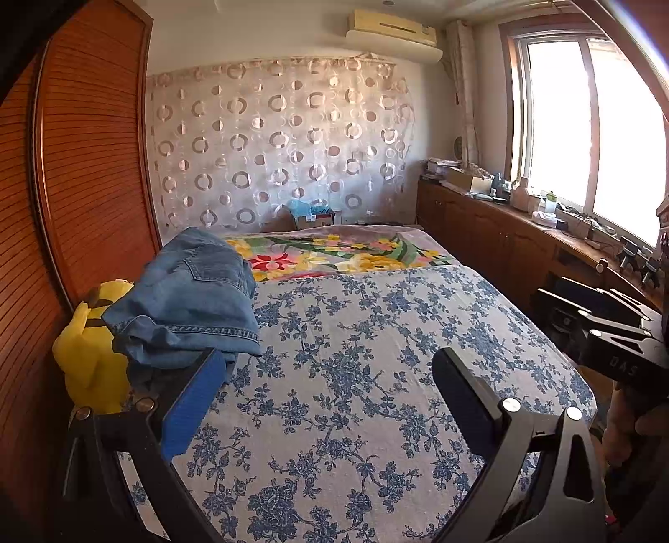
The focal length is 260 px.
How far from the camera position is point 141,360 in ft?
0.684

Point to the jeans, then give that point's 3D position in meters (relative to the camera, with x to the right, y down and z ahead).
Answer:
(190, 301), at (-0.151, 0.021, 0.255)

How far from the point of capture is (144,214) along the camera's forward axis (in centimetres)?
93.3

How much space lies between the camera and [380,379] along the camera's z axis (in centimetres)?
28.9

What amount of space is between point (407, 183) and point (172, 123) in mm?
2062

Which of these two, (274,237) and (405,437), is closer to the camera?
(405,437)

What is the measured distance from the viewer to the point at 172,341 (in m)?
0.225

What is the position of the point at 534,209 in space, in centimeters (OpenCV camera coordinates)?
(133.8, -47.2, 123.1)

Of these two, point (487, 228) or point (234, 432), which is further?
point (487, 228)

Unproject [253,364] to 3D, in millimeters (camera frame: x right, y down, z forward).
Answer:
(-95, 105, 305)

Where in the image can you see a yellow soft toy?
[90,359]

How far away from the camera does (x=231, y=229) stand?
199.7 centimetres

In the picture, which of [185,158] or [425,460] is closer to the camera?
[425,460]

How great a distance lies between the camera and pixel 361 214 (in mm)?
2154

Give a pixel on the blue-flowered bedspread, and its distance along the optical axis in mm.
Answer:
[376,376], 294 mm

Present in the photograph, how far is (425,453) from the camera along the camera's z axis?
0.199 meters

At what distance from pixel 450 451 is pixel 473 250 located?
5.631ft

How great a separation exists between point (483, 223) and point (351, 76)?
152.8cm

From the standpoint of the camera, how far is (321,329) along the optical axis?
1.218ft

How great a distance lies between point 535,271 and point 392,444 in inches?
56.64
